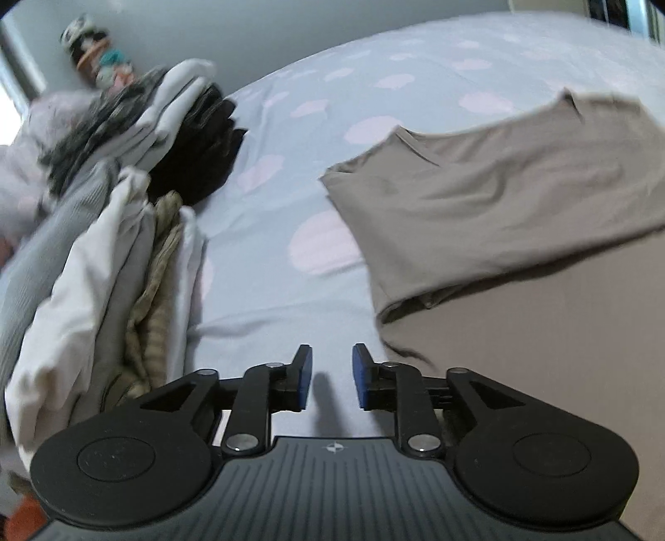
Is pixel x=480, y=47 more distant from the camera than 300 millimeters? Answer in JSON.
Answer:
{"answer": true}
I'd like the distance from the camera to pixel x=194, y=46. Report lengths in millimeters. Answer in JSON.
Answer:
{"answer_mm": 1369}
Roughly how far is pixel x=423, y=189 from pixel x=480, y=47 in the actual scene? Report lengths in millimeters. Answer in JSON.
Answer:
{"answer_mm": 544}
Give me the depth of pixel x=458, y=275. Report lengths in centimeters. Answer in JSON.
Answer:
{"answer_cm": 17.8}
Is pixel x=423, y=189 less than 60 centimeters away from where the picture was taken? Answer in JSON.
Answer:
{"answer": true}
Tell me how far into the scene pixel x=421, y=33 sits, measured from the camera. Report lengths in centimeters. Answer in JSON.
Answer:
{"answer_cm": 68.5}
